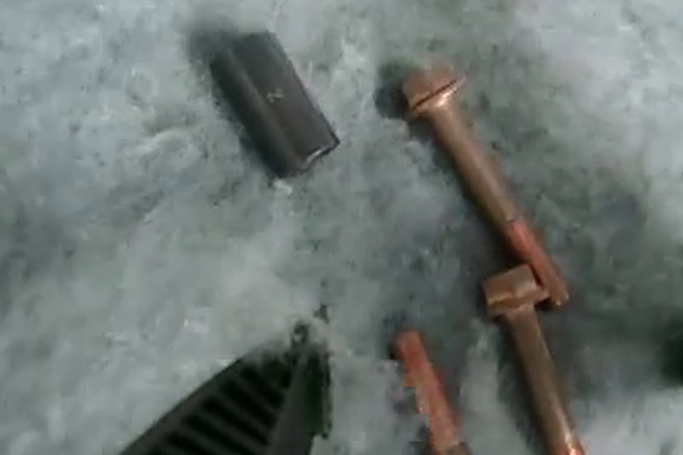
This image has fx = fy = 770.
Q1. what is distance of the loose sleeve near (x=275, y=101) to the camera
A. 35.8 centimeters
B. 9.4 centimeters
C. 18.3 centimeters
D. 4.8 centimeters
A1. C

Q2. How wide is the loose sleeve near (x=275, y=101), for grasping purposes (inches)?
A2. 0.7 inches.

